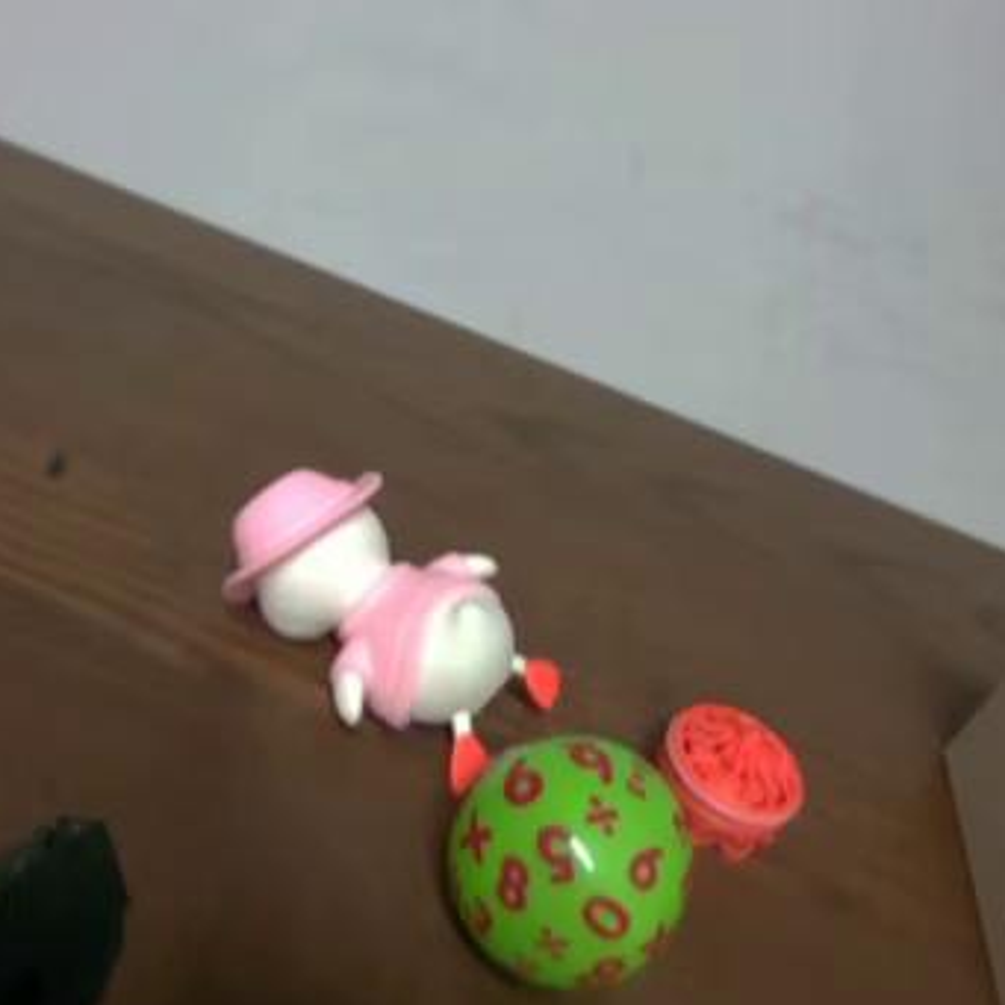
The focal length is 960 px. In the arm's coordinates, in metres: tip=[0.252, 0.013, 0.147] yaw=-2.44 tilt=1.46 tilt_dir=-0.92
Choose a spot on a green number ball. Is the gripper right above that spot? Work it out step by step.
Green number ball: at (567, 865)
Going straight down, the gripper lands: below the picture
Offset right in the picture ≈ 0.045 m
Offset up in the picture ≈ 0.089 m
Picture right, in the arm's axes = (cos(yaw), sin(yaw)) = (cos(-2.44), sin(-2.44)) = (-0.764, -0.645)
Picture up, in the arm's axes = (-sin(yaw), cos(yaw)) = (0.645, -0.764)
Move = offset right × picture right + offset up × picture up = 0.045 × (-0.764, -0.645) + 0.089 × (0.645, -0.764) = (0.023, -0.097) m
New position = tip + move = (0.252, 0.013) + (0.023, -0.097) = (0.275, -0.084) m
Distance to move = √(0.023² + (-0.097)²) = 0.100 m
Lined up (within 0.02 m)? 0.100 ≥ 0.02, so no
